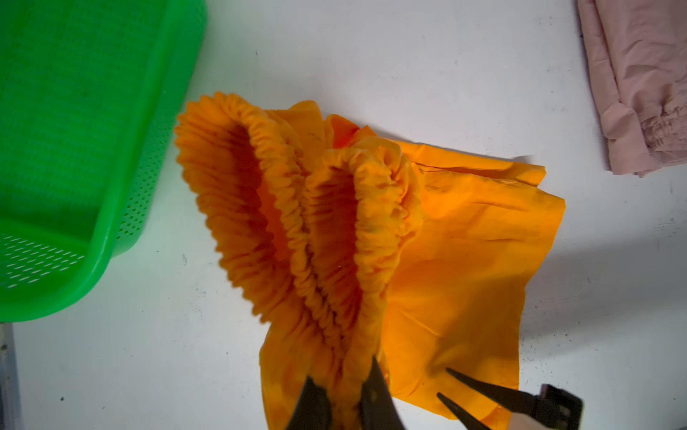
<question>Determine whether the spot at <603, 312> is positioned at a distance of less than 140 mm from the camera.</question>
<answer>No</answer>
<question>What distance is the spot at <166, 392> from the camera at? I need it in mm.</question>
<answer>About 284 mm</answer>
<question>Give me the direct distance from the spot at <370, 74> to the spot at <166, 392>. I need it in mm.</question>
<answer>About 442 mm</answer>
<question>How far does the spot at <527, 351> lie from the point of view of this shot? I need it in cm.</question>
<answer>About 33.4 cm</answer>
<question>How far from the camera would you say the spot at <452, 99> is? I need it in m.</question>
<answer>About 0.329 m</answer>
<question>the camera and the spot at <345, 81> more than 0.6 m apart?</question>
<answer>No</answer>
